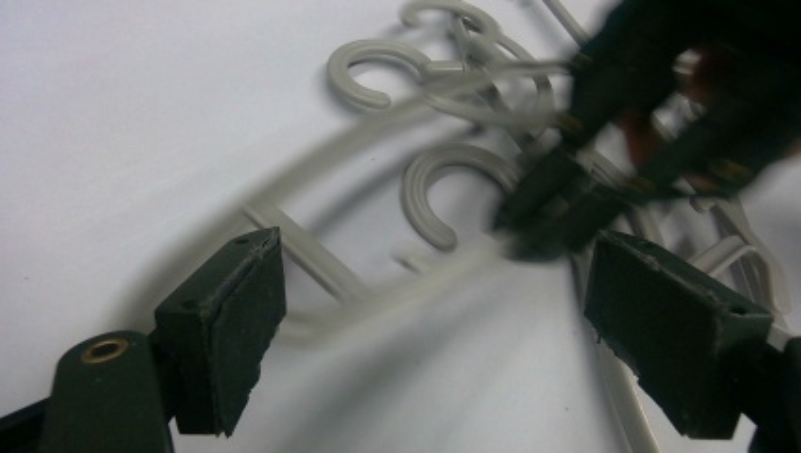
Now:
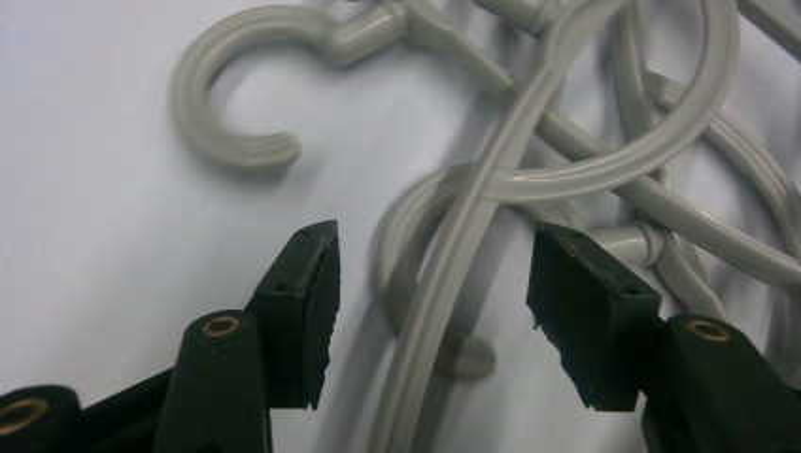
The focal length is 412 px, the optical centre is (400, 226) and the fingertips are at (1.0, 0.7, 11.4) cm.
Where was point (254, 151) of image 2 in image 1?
[367, 94]
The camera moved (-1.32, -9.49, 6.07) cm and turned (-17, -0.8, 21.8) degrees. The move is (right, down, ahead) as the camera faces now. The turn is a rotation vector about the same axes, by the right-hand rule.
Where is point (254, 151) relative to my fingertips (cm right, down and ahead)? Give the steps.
In image 1: (367, 94)
Lens distortion: small
With the camera's turn undone = (367, 94) rotated by (17, 0.8, -21.8) degrees = (289, -30)
Parallax in y = -30 - 151 = -181 px
Pixels from centre = -30 - 226 = -256 px
Depth = (focal length * move down - pixels from centre * move ahead) / parallax = (412 * (-9.49) - (-256) * 6.07) / (-181) = (-3909.88 - (-1553.92)) / (-181) = -2355.96 / (-181) = 13.0 cm
Right of the camera = (x - centre x) * depth / focal length = (254 - 400) * 13.0 / 412 = -4.6 cm
Down from the camera = (y - centre y) * depth / focal length = (151 - 226) * 13.0 / 412 = -2.4 cm
Offset = (right, down, depth) - fingertips = (-4.6, -2.4, 13.0) - (1.0, 0.7, 11.4) = (-5.6, -3.1, 1.6) cm
Would the fingertips close on that exact spot? no
